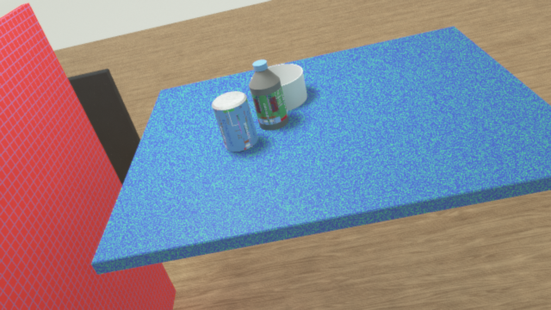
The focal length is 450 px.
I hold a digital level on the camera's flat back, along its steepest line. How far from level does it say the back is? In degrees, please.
Around 57°.
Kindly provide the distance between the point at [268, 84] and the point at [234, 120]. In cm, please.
Around 11 cm.
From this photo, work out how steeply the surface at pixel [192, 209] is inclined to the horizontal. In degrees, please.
Around 0°.
